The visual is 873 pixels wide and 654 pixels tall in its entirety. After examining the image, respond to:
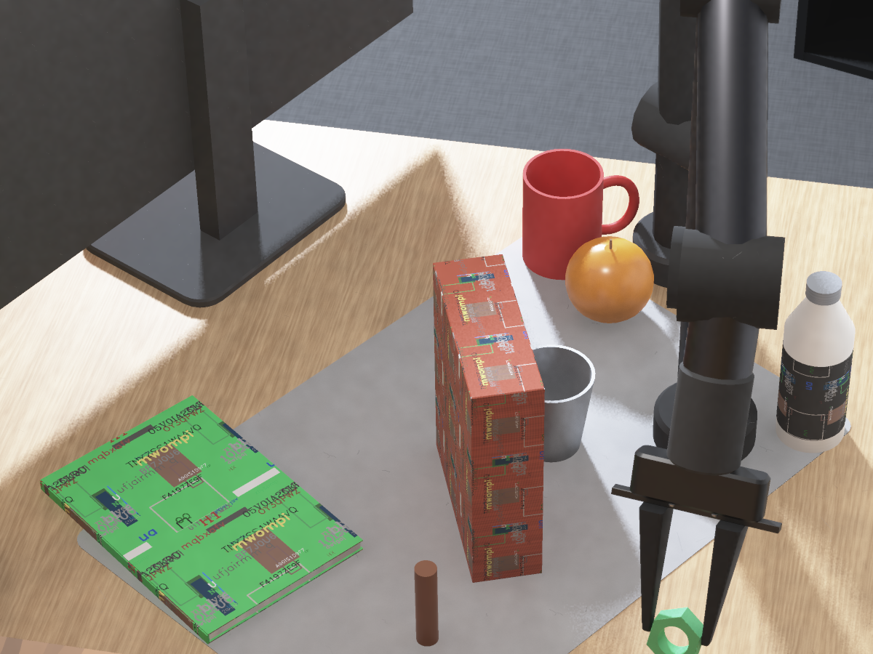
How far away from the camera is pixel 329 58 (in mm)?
2761

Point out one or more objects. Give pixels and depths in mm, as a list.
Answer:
- cylinder (426,603): 2275 mm
- bottle (815,368): 2409 mm

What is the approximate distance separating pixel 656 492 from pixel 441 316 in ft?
0.913

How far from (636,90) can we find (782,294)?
1.597m

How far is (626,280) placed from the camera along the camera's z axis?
255.8 centimetres

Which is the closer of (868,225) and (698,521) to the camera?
(698,521)

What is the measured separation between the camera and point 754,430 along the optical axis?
2.462 m

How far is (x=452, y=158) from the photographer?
2.798 meters

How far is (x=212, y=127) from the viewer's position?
2606mm

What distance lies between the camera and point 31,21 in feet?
7.809

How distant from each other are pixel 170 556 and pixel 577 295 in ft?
1.511

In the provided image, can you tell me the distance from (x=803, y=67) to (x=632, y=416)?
1.824 metres

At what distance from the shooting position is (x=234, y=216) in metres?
2.694

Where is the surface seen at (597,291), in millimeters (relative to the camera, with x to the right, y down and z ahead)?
(146, -32, 2559)

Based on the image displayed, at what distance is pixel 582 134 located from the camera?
4120 mm

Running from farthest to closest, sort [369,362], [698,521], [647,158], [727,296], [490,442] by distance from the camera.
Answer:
1. [647,158]
2. [369,362]
3. [698,521]
4. [490,442]
5. [727,296]

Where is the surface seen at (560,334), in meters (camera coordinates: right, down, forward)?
(0.114, 0.007, 2.596)

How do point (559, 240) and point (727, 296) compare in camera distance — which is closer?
point (727, 296)
